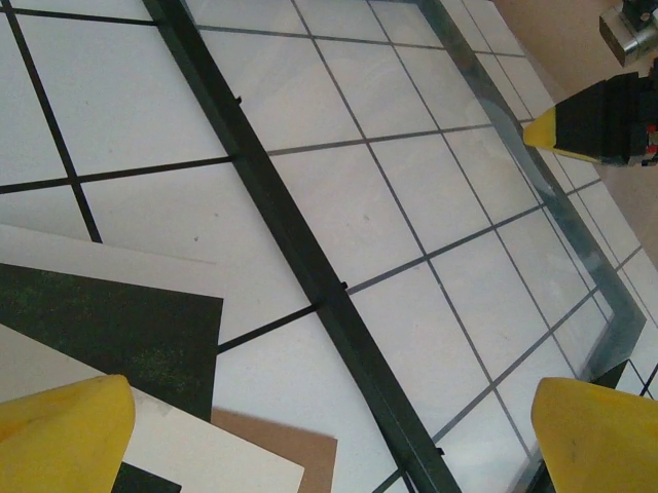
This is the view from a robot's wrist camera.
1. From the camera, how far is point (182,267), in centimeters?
19.8 centimeters or so.
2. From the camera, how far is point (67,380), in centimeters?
15.7 centimeters or so.
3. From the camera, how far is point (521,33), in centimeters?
61.7 centimeters or so.
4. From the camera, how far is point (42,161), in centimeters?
18.6 centimeters or so.
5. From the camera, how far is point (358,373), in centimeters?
22.4 centimeters or so.
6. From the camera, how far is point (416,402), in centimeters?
24.1 centimeters or so.
